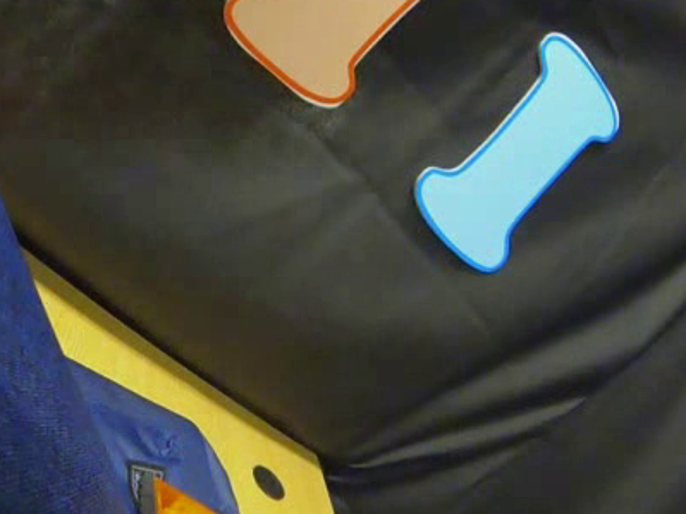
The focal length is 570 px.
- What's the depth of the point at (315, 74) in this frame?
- 0.448 meters.
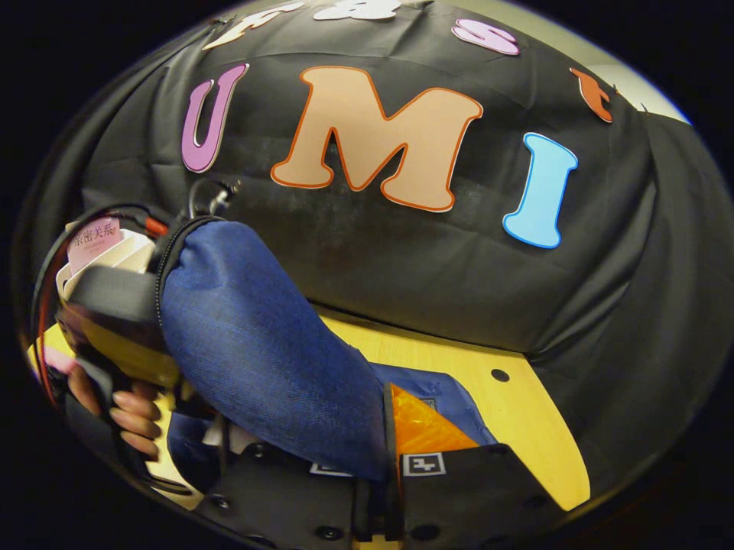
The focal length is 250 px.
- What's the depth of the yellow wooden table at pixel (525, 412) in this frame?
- 0.346 meters.
